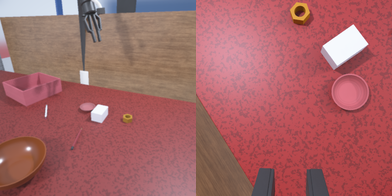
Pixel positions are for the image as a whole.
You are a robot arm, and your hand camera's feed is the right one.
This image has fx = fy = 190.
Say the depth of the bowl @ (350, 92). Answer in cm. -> 41.0 cm.
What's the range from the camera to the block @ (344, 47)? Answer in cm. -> 37.6 cm.
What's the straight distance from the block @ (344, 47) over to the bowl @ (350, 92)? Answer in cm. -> 9.8 cm.
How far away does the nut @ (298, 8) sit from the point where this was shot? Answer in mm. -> 417 mm.
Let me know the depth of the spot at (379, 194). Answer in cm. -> 40.1 cm.
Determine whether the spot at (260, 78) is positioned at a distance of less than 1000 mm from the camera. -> Yes.
